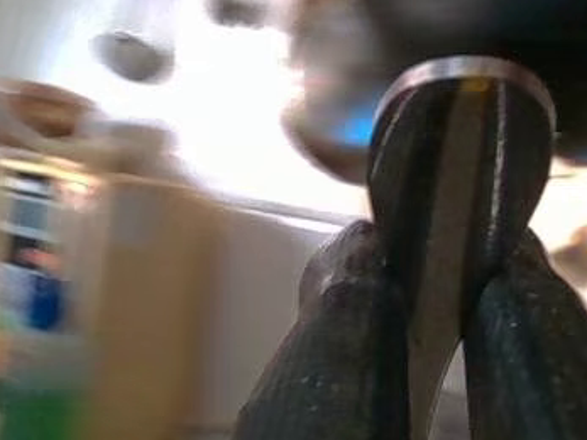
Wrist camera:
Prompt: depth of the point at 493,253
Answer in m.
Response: Around 0.083 metres

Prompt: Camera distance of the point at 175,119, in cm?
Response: Around 77.2 centimetres

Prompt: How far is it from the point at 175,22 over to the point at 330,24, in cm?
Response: Around 28.9 centimetres

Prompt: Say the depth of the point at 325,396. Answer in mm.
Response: Around 62 millimetres

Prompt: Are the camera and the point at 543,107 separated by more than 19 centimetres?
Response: No

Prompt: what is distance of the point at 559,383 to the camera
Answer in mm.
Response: Around 62 millimetres

